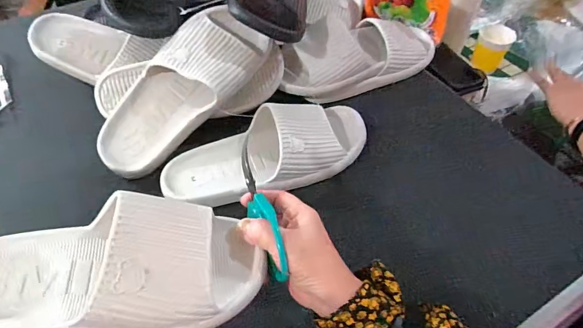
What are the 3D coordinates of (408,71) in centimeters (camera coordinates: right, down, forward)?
(19.5, -15.2, 62.7)

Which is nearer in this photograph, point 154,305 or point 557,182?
point 154,305

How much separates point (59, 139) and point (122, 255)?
16.17 inches

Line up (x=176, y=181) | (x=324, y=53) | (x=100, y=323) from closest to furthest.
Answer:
(x=100, y=323) < (x=176, y=181) < (x=324, y=53)

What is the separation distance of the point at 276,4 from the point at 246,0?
39 mm

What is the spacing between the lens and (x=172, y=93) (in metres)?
0.523

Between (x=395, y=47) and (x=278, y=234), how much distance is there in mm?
447

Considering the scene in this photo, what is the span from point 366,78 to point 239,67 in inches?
9.03

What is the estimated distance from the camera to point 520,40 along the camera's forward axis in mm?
1018

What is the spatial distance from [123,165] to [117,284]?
261mm

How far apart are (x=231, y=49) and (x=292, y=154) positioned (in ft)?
0.532

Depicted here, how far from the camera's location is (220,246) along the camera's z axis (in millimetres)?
348

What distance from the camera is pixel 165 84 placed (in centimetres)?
52.6

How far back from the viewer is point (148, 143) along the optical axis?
50.2 cm

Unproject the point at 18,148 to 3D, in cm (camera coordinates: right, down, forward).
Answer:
(-41.5, -2.2, 55.8)

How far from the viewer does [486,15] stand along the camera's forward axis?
3.121 ft

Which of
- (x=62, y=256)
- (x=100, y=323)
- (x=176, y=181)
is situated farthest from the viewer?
(x=176, y=181)

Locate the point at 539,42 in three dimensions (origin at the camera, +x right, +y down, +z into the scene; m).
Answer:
(0.630, -0.308, 0.966)

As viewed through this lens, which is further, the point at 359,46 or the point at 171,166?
the point at 359,46

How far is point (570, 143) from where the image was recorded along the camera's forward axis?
656mm

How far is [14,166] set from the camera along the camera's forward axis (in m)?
0.534

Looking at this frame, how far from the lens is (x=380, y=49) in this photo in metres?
0.631

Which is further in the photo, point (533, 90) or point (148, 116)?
point (533, 90)
